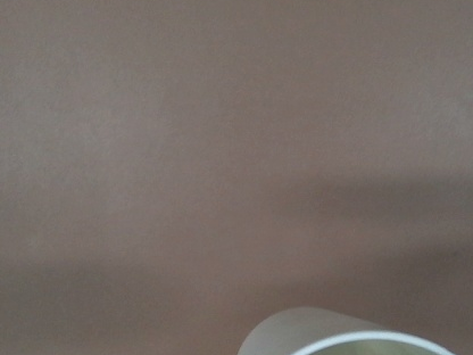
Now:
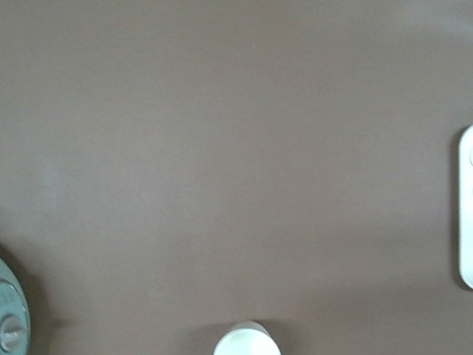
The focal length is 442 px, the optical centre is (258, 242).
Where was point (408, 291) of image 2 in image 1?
[453, 262]
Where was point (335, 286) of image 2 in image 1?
[338, 247]
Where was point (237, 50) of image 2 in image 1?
out of view
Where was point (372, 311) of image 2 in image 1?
[393, 290]
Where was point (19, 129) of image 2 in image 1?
out of view
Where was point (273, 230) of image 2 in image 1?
[240, 148]
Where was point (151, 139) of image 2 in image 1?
out of view
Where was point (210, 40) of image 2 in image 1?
out of view
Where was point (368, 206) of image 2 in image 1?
[403, 117]
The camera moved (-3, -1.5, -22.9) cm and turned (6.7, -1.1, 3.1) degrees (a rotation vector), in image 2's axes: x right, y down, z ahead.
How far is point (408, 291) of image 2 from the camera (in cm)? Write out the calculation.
Same point in image 1: (453, 262)
Lens distortion: small
With the camera's turn undone = (453, 262) rotated by (-6.7, 1.1, -3.1) degrees = (468, 304)
Shift in x = 468 - 408 = 60 px
Pixels from centre = 468 - 258 = 210 px
Depth = (focal length * move right - pixels from centre * move ahead) / shift = (442 * (-3) - 210 * (-22.9)) / 60 = (-1326 - (-4809)) / 60 = 3483 / 60 = 58.0 cm
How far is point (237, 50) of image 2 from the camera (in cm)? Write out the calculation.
Same point in image 1: out of view, so can't triangulate
Estimated depth: about 56.2 cm
